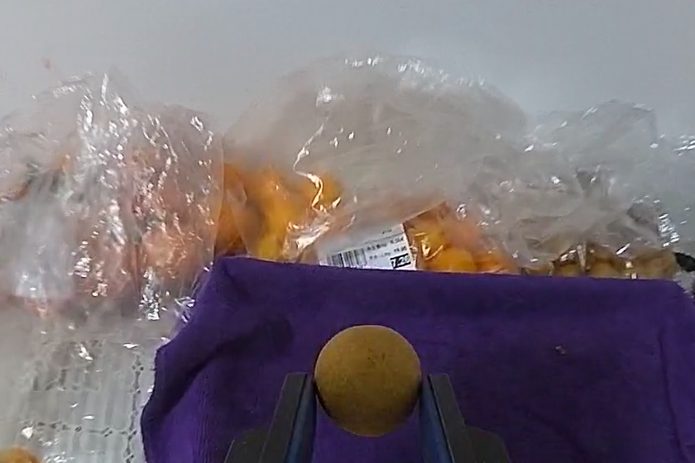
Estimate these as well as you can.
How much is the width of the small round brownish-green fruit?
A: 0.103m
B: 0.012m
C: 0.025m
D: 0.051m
C
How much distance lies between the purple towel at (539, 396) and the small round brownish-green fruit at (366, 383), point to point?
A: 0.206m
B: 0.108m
A
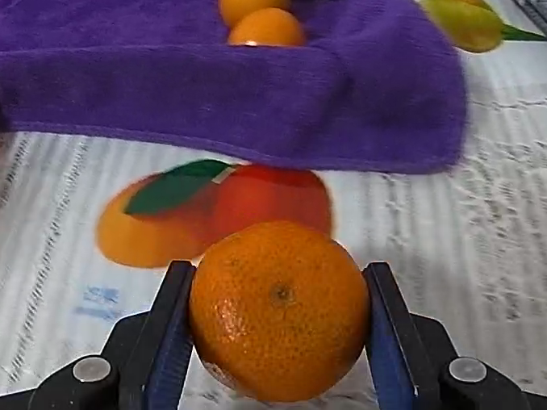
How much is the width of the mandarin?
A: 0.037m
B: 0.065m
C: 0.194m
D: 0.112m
A
